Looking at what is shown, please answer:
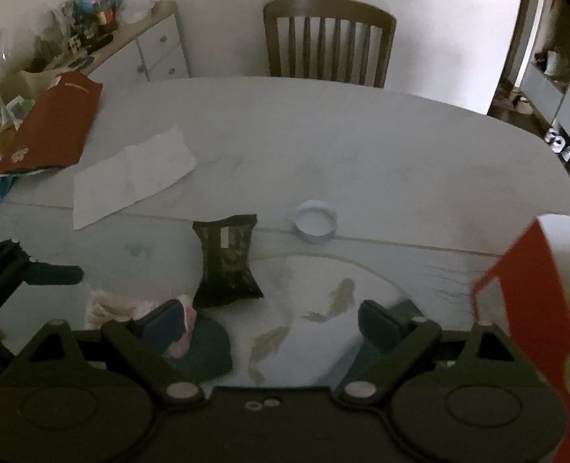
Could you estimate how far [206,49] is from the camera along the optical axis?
1.017 m

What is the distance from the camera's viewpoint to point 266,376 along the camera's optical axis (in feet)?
0.671

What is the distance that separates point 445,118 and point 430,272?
0.910 feet

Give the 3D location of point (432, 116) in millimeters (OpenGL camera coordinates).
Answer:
(223, 171, -391)

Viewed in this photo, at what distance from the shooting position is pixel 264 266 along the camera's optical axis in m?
0.258

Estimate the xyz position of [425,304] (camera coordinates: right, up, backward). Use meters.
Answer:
(0.121, -0.062, -0.233)

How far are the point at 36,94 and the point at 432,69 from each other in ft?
4.275

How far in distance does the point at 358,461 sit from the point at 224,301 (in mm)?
203

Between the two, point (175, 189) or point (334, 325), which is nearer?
point (334, 325)

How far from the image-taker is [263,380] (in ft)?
0.665

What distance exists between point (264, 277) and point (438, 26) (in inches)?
43.94

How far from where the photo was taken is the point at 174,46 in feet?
2.996

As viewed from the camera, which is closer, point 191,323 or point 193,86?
point 191,323

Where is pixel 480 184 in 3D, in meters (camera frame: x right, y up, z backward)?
(0.242, 0.058, -0.313)

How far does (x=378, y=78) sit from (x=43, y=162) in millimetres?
1020

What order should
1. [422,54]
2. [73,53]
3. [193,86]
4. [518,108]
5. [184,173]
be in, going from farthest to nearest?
1. [518,108]
2. [422,54]
3. [73,53]
4. [193,86]
5. [184,173]

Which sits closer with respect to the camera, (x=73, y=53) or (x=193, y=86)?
(x=193, y=86)

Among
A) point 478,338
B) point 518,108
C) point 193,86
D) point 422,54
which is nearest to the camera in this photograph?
point 478,338

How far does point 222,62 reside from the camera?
106.5cm

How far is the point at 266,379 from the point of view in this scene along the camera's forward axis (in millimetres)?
203

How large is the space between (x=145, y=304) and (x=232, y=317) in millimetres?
72

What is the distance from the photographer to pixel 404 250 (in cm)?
26.3

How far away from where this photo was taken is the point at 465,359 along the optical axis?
6.3 centimetres
